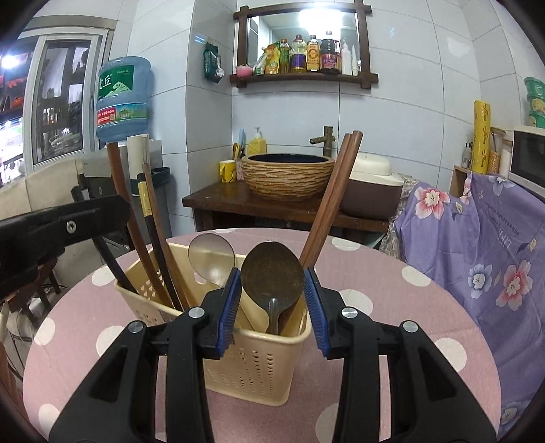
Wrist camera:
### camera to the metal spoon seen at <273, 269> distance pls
12.0cm.

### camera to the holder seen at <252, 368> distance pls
11.8cm.

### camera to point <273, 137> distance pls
106.4cm.

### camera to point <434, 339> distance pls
20.4cm.

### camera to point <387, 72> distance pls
74.3cm.

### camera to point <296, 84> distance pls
91.7cm.

